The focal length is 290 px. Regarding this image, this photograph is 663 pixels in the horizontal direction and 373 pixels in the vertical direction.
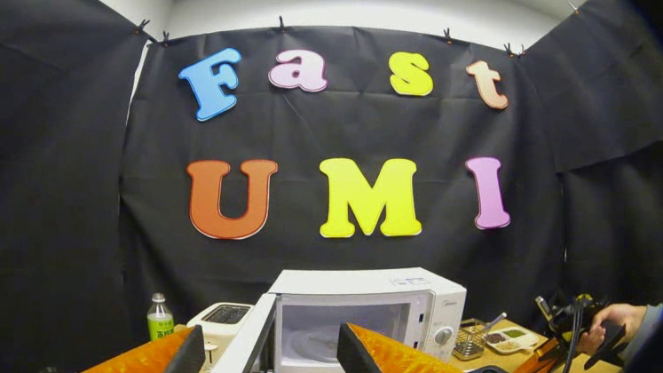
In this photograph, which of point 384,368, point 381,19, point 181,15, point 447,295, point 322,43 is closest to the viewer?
point 384,368

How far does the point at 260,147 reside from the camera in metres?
0.939

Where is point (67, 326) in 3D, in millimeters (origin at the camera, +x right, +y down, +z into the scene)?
(-754, 469, 455)

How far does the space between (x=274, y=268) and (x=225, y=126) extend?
58.7cm

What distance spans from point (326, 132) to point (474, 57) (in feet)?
2.990

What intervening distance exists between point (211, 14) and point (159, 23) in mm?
417

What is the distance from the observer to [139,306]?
0.742m

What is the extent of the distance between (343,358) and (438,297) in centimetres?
43.0

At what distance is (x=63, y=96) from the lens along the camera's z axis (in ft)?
1.773

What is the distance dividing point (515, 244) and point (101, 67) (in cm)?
174.7

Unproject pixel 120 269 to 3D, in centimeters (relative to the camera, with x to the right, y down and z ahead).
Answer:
(-71.0, 32.0, 73.0)

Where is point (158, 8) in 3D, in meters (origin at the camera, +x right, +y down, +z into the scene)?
(-1.221, -1.622, 1.467)

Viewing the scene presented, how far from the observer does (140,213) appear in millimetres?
795

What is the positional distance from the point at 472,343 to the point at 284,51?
131.0 cm

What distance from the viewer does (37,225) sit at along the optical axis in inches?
17.57

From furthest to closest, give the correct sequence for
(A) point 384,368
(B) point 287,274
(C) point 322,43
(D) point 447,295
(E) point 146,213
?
(C) point 322,43 → (E) point 146,213 → (B) point 287,274 → (D) point 447,295 → (A) point 384,368

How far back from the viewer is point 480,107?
105.5 centimetres

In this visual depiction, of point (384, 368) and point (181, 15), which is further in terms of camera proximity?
point (181, 15)

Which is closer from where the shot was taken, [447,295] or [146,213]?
[447,295]

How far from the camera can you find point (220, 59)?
3.270 feet

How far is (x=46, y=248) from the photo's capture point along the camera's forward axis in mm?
463

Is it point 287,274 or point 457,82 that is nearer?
point 287,274

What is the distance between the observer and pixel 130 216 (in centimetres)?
79.2
